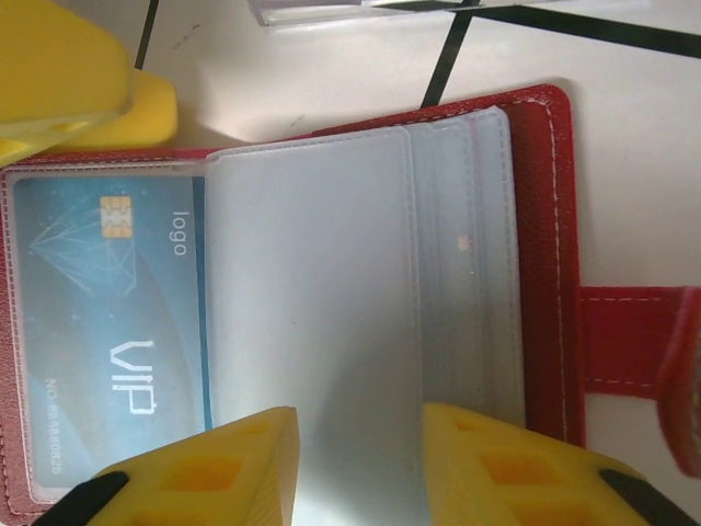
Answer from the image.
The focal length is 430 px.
- depth of point 585,230: 88 mm
- Distance (point 585,230, point 35,322): 139 mm
- point 388,279 depth (from camera): 94 mm
- point 210,438 depth (from camera): 74 mm
- point 35,322 vs point 423,198 closest: point 423,198
- point 347,345 camera range: 96 mm
- viewer distance to point 659,139: 82 mm
